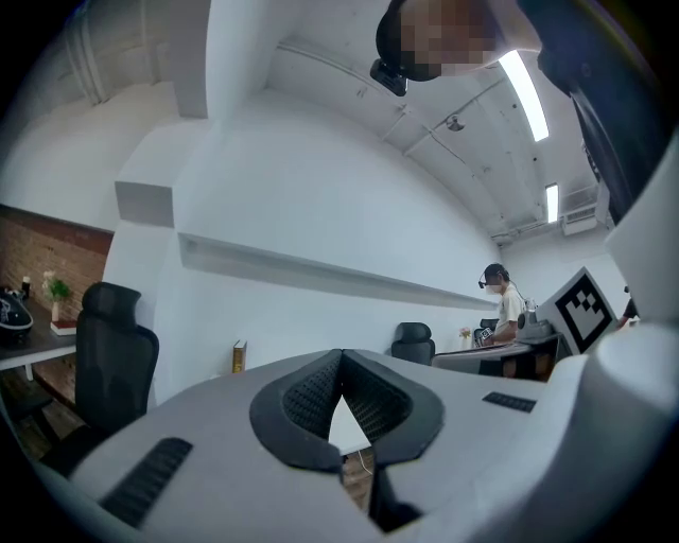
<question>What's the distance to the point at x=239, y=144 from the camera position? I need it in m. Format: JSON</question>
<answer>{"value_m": 0.770}</answer>
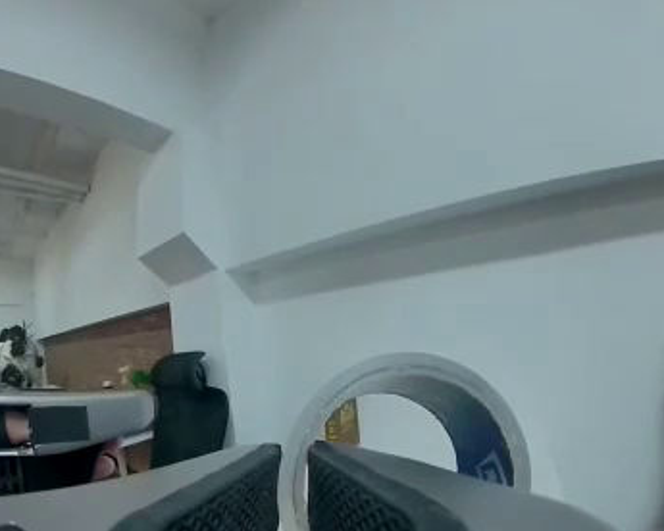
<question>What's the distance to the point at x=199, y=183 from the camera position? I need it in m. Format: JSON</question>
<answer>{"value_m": 1.114}</answer>
